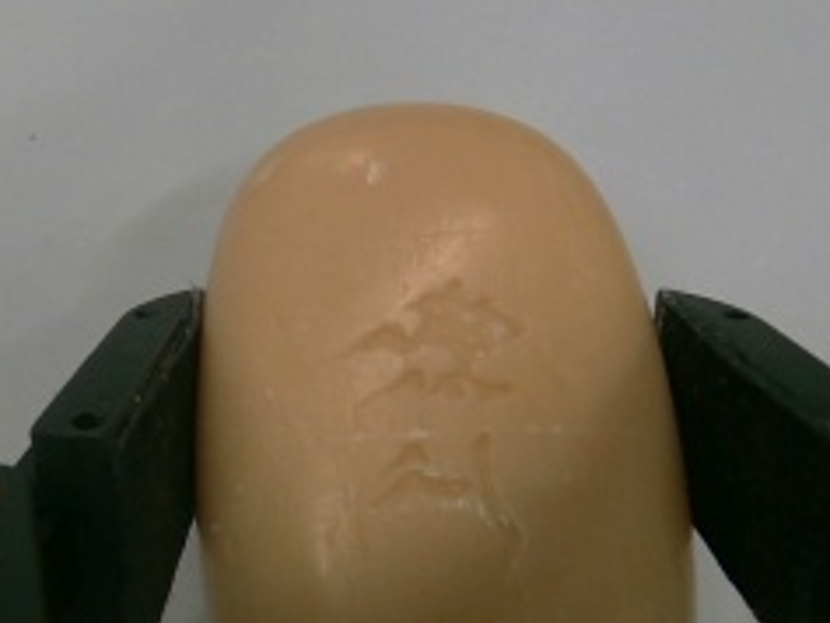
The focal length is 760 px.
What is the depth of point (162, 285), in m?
0.137
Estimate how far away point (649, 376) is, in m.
0.087
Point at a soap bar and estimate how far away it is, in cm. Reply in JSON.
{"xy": [439, 488], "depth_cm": 7.5}
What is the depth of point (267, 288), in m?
0.087
